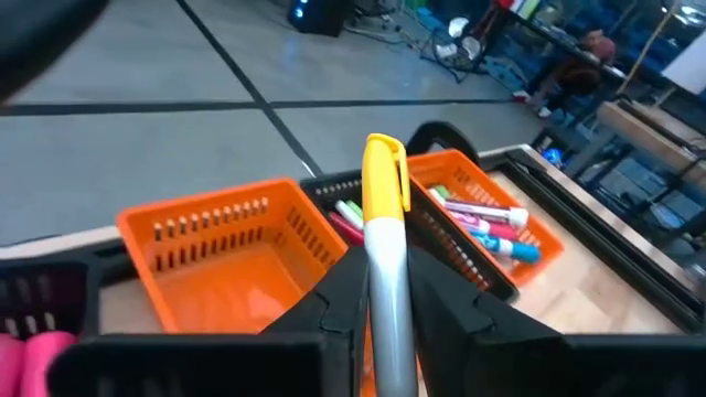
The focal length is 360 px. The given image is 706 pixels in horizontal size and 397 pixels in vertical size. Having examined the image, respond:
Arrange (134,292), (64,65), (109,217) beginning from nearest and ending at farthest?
(134,292) < (109,217) < (64,65)

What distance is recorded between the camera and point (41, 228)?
106.4 cm

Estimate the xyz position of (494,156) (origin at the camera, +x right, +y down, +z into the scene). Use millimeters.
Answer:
(214, -70, 546)

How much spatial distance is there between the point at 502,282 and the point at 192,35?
261.6 centimetres

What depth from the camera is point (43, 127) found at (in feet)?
4.363

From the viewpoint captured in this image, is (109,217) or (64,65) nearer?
(109,217)

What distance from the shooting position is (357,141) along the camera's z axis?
2163 mm

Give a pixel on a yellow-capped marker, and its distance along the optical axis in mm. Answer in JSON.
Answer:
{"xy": [384, 238], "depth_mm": 102}

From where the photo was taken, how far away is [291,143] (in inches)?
74.10

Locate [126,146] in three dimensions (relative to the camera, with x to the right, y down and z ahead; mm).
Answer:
(-920, -224, 1422)

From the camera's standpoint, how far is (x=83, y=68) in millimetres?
1656

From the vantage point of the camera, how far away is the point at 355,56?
10.650 feet

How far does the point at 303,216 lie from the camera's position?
24.9 centimetres

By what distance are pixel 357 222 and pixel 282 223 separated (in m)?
0.064

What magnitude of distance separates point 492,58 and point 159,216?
4817 mm

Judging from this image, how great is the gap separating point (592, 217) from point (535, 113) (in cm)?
419.9

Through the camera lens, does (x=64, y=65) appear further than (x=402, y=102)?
No

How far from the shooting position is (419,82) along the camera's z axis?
342.5 cm
